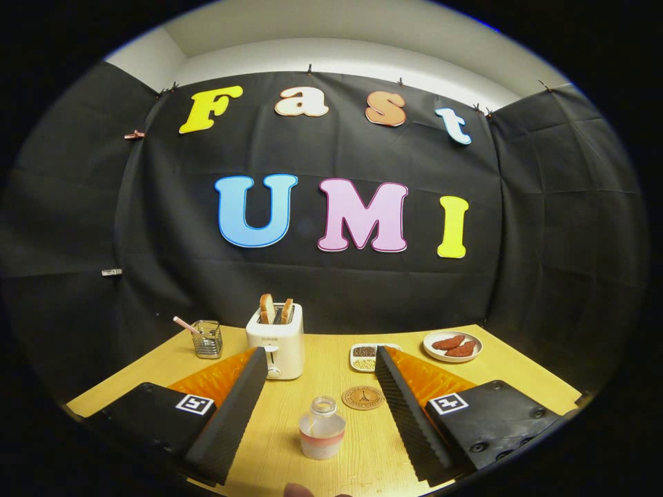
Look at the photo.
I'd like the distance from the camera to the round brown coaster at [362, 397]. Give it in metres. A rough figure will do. Approximately 0.39 m
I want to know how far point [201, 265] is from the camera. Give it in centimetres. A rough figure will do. Approximately 75 cm
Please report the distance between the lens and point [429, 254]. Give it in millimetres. Approximately 890 mm
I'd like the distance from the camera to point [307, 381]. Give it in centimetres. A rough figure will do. Approximately 46 cm
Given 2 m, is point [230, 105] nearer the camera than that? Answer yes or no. Yes
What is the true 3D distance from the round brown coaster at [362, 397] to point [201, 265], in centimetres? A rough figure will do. Approximately 73 cm
